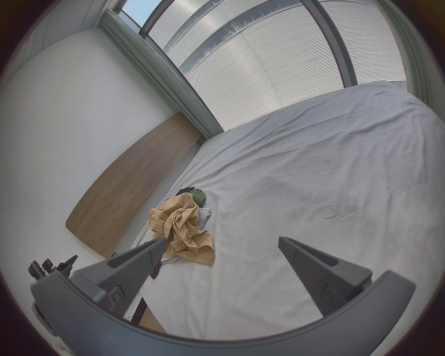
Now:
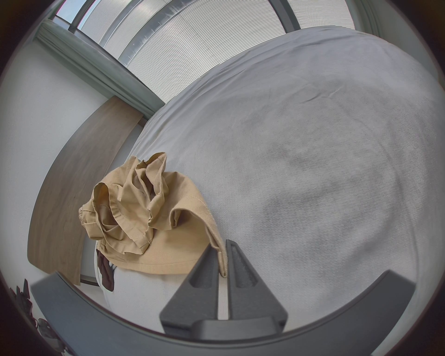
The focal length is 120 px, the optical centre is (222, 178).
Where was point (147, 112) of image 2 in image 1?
[205, 133]
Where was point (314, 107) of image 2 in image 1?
[326, 225]
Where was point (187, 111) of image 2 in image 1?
[248, 168]
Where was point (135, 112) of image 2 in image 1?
[196, 131]
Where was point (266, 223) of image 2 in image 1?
[278, 274]
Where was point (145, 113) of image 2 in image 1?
[203, 134]
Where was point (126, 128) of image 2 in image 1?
[186, 144]
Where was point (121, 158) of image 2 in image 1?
[176, 170]
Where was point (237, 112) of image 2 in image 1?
[285, 202]
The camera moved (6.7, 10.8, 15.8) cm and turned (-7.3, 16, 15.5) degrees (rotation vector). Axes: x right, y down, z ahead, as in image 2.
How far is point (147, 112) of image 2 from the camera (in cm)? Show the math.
Same point in image 1: (205, 133)
Lens distortion: too large to triangulate
Estimated depth ≈ 101.7 cm
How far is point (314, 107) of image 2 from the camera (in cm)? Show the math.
Same point in image 1: (326, 225)
Lens distortion: too large to triangulate
Estimated depth ≈ 11.8 cm
